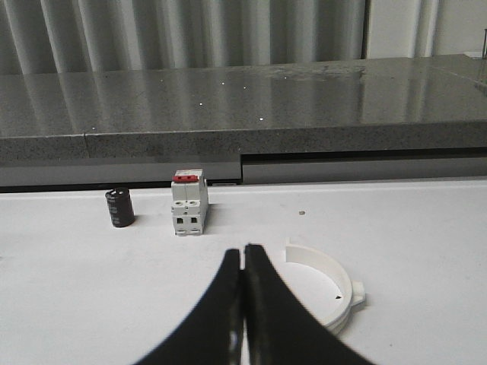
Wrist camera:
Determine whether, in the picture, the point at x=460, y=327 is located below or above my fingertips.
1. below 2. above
1. below
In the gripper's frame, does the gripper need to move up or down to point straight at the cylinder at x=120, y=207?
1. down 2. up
1. down
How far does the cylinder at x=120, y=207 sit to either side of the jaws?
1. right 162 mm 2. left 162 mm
2. left 162 mm
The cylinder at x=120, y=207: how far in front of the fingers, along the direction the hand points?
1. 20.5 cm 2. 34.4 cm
2. 34.4 cm
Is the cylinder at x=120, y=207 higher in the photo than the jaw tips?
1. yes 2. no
1. yes
